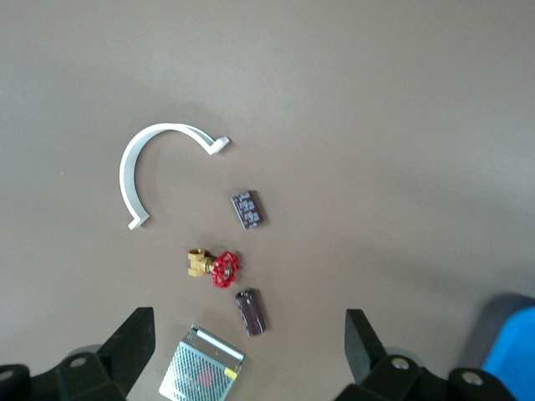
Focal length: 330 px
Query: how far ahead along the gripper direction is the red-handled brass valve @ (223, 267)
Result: About 10.7in
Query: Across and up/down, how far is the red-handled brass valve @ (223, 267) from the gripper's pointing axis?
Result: Left: 2.1in and down: 1.9in
